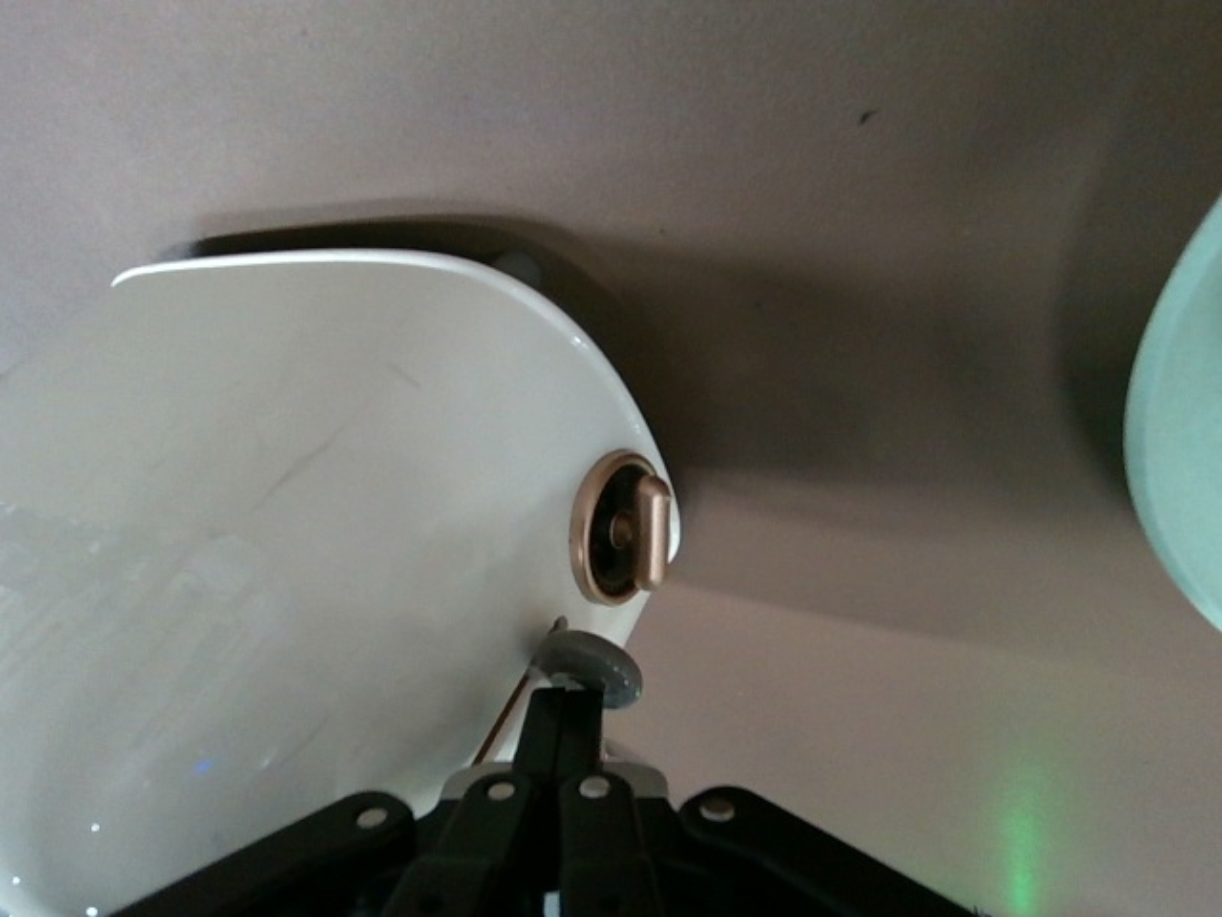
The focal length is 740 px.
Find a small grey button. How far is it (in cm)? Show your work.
Position in the image: (592, 663)
Endpoints: (543, 642), (641, 691)
Span in the image = √((641 − 543)² + (691 − 642)²) = 110 px
Real span ≈ 2.3 cm
Distance = focal length × real span / span in the image = 740 × 2.3 / 110 = 15.5 cm
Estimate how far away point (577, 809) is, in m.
0.103
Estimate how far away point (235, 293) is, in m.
0.204
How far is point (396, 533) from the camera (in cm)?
14.4
